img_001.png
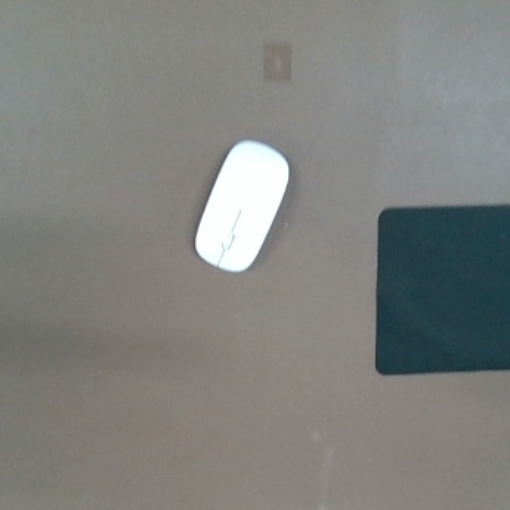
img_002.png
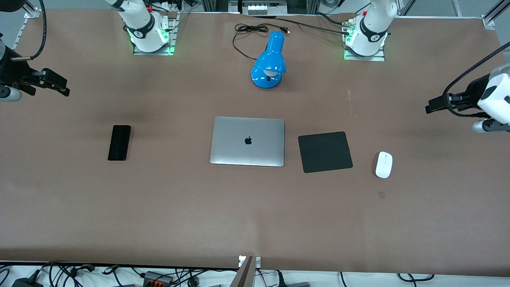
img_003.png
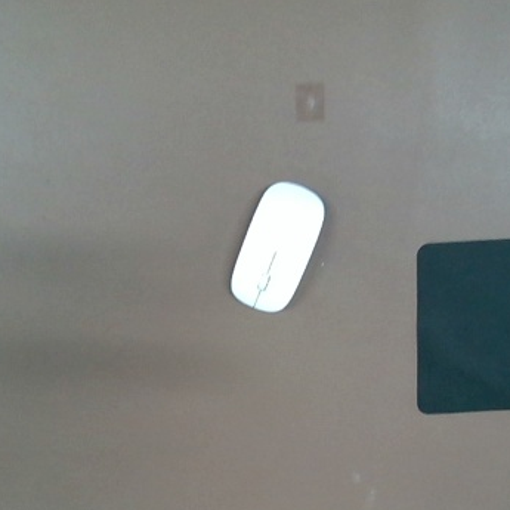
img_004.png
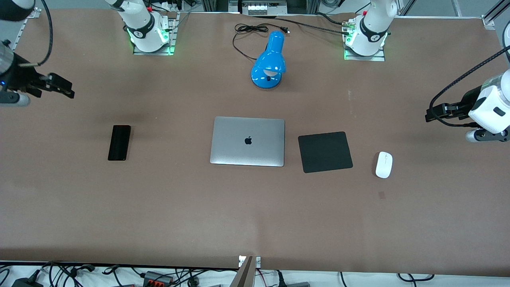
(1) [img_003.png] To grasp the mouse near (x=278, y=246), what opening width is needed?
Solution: 59 millimetres
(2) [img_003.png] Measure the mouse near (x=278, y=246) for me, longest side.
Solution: 115 millimetres
